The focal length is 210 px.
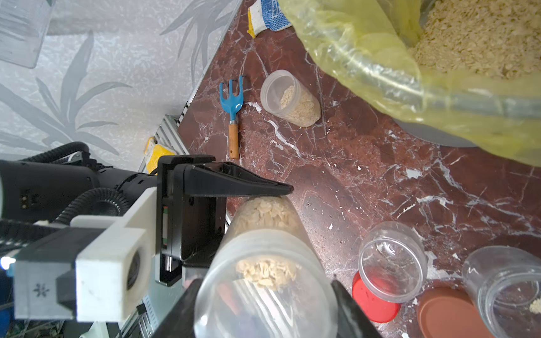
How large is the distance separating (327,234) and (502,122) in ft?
1.132

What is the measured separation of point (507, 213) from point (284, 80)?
0.342 metres

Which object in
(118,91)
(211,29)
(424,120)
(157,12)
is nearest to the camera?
(424,120)

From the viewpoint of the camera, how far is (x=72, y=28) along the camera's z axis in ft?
1.458

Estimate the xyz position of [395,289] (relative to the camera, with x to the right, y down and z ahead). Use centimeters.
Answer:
(14.0, 12.7, 24.5)

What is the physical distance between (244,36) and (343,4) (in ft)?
1.571

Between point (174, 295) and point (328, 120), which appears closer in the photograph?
point (328, 120)

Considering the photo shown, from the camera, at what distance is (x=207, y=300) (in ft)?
0.243

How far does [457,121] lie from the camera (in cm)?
9.8

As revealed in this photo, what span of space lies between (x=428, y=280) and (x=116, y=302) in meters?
0.396

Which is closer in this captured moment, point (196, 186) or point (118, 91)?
point (196, 186)

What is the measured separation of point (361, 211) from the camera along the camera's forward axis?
37.7 cm

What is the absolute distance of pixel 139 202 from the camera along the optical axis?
0.142 m

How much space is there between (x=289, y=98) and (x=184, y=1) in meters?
0.433

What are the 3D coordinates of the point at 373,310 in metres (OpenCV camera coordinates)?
(0.159, 0.204, 0.335)

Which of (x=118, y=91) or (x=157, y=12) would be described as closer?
(x=157, y=12)

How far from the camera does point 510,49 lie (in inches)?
10.16

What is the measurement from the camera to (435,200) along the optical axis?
1.062 ft

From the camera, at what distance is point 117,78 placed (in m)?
0.560

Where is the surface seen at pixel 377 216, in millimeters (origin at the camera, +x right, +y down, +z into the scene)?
(179, 74, 364)

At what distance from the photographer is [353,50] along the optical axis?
0.114 meters

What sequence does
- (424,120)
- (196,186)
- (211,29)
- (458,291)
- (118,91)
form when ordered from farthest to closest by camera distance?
(211,29) → (118,91) → (458,291) → (196,186) → (424,120)

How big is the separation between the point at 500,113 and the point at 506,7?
30.3 centimetres
